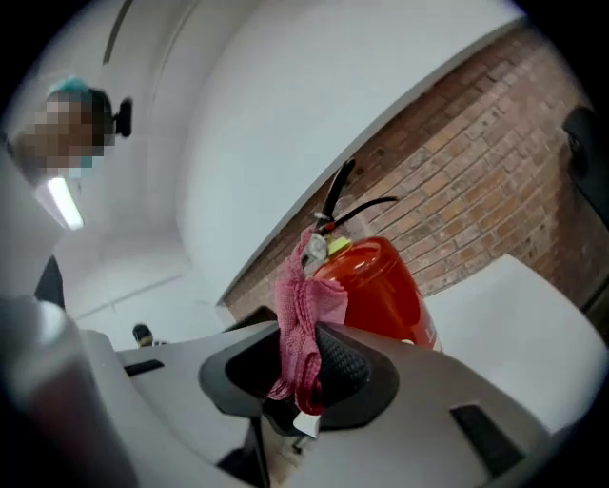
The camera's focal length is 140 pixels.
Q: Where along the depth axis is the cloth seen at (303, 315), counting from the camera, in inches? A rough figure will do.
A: It's about 4 inches away.
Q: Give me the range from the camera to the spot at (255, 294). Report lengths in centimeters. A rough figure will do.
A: Close to 137 centimeters.
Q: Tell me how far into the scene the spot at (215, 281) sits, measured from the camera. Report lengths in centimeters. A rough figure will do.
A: Somewhere near 158 centimeters.
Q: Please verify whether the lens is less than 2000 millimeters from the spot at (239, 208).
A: Yes
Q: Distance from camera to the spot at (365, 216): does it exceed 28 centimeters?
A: Yes
